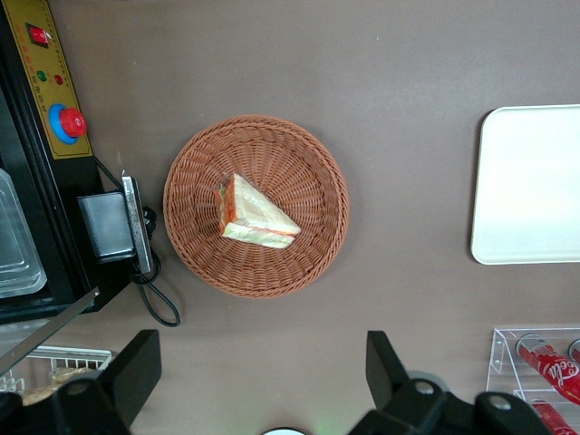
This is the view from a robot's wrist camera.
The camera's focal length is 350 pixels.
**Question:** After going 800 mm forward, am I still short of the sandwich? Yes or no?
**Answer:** No.

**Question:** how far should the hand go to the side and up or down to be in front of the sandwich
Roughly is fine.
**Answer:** 34 mm left; 4 mm up.

